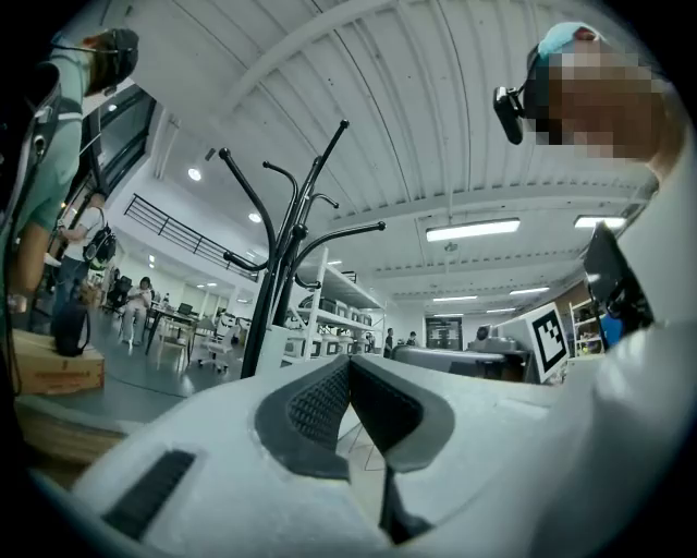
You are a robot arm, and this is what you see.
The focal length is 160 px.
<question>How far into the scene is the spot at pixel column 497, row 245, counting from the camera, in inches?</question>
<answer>Around 92.0 inches.</answer>
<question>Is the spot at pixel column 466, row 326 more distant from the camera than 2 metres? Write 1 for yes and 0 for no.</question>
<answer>1</answer>
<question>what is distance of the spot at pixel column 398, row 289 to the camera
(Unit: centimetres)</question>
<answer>Roughly 417.8 centimetres.</answer>
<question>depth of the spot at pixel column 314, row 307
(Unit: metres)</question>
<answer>Approximately 1.251 metres.</answer>
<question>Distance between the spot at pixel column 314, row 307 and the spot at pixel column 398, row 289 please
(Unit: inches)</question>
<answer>They're about 130.4 inches apart.</answer>
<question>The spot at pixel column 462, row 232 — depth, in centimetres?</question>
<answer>Maybe 171.5 centimetres.</answer>
